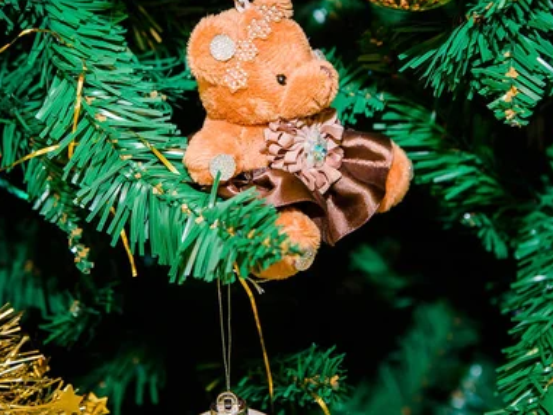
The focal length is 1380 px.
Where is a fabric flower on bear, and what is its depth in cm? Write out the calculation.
Position in the image: (307, 149)
Edges: (268, 127), (339, 168)
Span in pixels = sqrt((339 - 268)^2 + (168 - 127)^2) = 82 px
Physical span: about 2.9 cm
Depth = focal length * physical span / span in pixels = 1380 * 2.9 / 82 = 48.8 cm
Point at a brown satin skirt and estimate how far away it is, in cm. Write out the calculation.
Position in the image: (339, 195)
Edges: (220, 194), (386, 176)
Span in pixels = sqrt((386 - 220)^2 + (194 - 176)^2) = 167 px
Physical span: about 6.0 cm
Depth = focal length * physical span / span in pixels = 1380 * 6.0 / 167 = 49.6 cm
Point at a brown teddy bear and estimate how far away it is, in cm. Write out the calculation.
Position in the image: (285, 128)
Edges: (216, 15), (347, 233)
Span in pixels = sqrt((347 - 216)^2 + (233 - 15)^2) = 254 px
Physical span: about 9.0 cm
Depth = focal length * physical span / span in pixels = 1380 * 9.0 / 254 = 48.9 cm
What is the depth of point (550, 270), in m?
0.545
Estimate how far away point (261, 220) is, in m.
0.455
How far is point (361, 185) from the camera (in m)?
0.502
